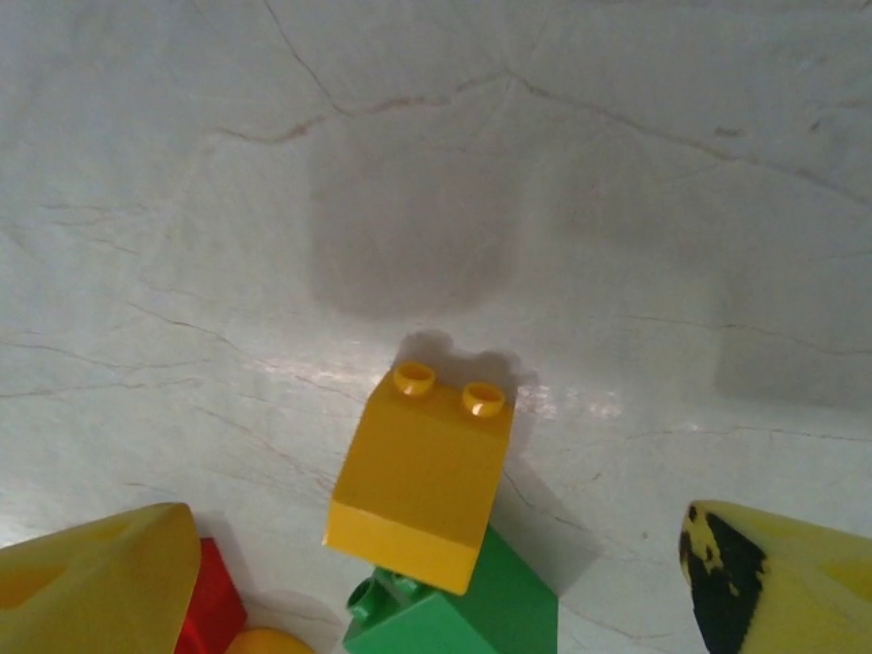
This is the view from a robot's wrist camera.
Prompt: A robot computes the horizontal offset from the yellow brick at (421, 463) to the red brick at (211, 611) in image pixels, with x increasing rightward. Is that offset negative or positive?
Response: negative

Prompt: Facing the camera, which way do I nudge the green brick at (478, 604) so it gets nearer the red brick at (211, 611), my left or right?
Response: right

